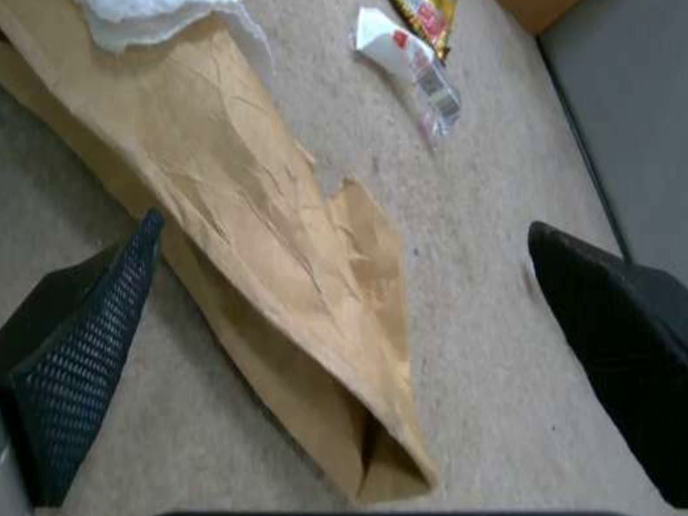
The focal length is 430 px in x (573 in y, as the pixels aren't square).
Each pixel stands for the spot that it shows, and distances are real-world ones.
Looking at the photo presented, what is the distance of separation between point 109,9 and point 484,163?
1.441 ft

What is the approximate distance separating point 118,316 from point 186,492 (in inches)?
3.19

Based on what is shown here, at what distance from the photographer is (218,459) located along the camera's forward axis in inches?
6.41

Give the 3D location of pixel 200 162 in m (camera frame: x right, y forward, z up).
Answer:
(-0.050, 0.144, 0.025)

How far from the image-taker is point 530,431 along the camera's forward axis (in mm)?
366

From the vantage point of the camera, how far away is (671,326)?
8.1 cm

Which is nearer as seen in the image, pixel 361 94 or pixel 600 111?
pixel 361 94

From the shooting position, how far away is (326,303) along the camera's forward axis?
0.157 m

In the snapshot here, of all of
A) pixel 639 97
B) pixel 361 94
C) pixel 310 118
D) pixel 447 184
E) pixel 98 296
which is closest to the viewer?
pixel 98 296

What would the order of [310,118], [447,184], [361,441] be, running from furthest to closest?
[447,184]
[310,118]
[361,441]

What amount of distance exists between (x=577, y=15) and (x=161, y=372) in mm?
1163

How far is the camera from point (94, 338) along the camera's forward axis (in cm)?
8.2

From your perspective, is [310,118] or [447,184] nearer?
[310,118]

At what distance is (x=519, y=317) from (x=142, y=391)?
0.370 meters

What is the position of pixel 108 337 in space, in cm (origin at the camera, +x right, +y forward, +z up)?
(-5.0, 8.7, -1.3)

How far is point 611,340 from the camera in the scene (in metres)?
0.093

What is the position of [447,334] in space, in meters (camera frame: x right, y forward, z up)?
(0.075, 0.320, -0.042)

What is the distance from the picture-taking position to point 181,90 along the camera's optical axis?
143 mm

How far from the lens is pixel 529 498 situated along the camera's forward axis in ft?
1.096

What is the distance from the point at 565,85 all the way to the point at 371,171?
3.085ft

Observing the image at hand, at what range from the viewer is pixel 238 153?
0.149 meters

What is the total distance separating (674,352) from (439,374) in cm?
22.2

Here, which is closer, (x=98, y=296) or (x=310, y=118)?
(x=98, y=296)
